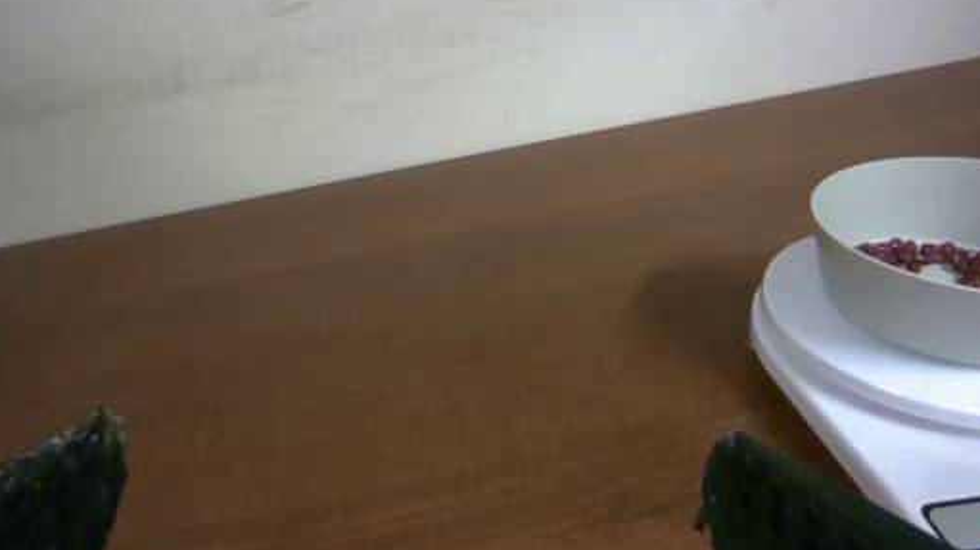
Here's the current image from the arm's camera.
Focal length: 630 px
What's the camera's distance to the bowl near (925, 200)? 12.5 in
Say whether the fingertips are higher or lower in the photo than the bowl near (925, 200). lower
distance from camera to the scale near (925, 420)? 10.0 in
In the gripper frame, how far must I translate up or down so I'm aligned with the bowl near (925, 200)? down: 1.9 in
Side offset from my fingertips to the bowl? right: 10.1 in
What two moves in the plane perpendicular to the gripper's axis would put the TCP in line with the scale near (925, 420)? right: 8.2 in; down: 4.2 in
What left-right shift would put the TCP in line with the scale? right: 8.2 in
